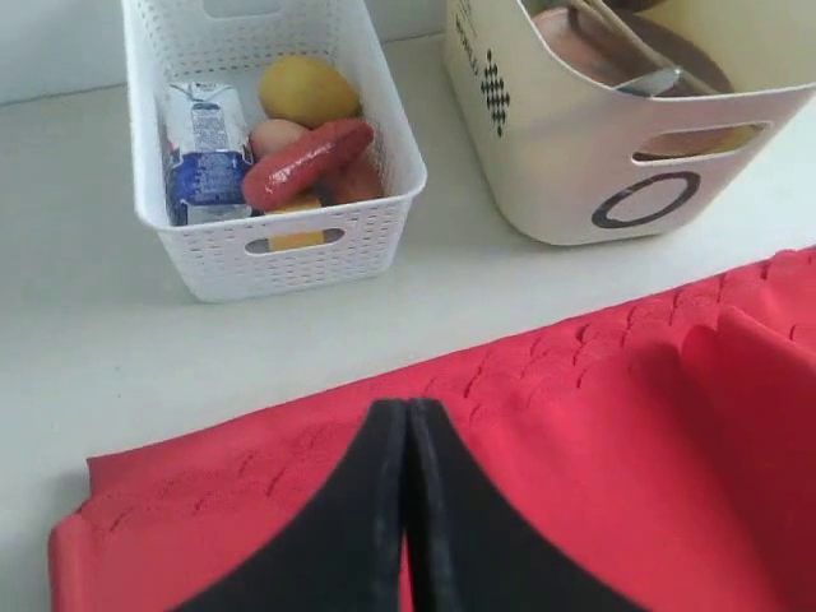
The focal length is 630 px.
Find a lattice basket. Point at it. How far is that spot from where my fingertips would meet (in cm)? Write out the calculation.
Where the fingertips would meet: at (414, 445), depth ≈ 12.0 cm
Lattice basket: at (256, 262), depth ≈ 34.5 cm
Ahead = object depth − fingertip depth = 34.5 − 12.0 = 22.5 cm
Right of the fingertips ≈ -8.3 cm
Down from the fingertips ≈ -4.1 cm
Straight-line distance = √(ahead² + right² + down²) = √(22.5² + (-8.3)² + (-4.1)²) = 24.3 cm
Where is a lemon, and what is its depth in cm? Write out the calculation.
Location: (307, 87)
Opposite edges: (259, 92), (357, 92)
Apparent size = 357 − 259 = 98 px
True size ≈ 6.5 cm
Distance = focal length × true size / apparent size = 630 × 6.5 / 98 = 41.8 cm
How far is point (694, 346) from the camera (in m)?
0.38
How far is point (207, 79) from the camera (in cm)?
47.3
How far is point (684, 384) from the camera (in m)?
0.38
